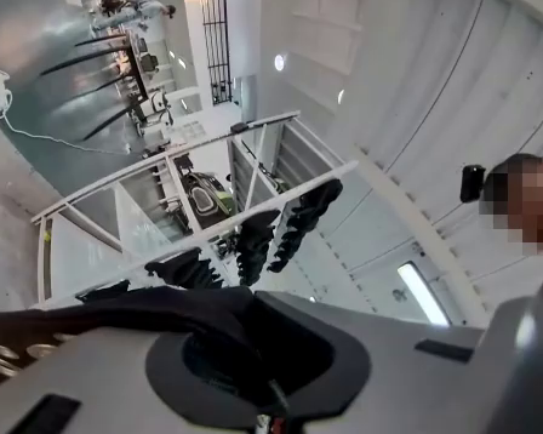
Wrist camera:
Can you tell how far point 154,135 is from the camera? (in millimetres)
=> 4493
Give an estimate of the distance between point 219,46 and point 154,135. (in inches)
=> 145.4
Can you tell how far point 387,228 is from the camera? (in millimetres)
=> 2224
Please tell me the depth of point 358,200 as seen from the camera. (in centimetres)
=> 247.7
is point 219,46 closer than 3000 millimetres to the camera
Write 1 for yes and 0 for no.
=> 0
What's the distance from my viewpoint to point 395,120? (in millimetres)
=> 1511
